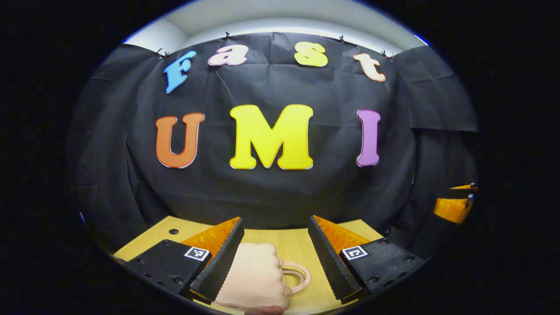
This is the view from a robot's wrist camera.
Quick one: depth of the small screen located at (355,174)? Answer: I can't tell, because I don't see any small screen.
